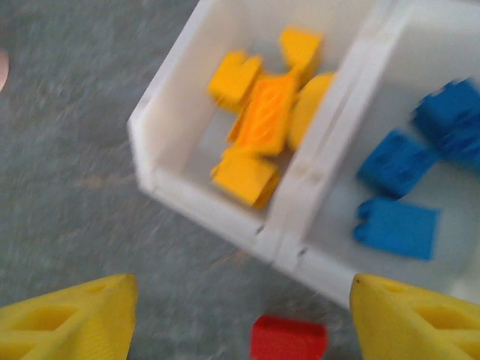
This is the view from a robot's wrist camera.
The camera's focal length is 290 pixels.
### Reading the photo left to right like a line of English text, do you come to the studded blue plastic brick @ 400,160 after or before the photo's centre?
After

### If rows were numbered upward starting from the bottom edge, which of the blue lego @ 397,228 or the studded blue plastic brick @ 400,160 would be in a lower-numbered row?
The blue lego

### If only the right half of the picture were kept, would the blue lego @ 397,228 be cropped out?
No

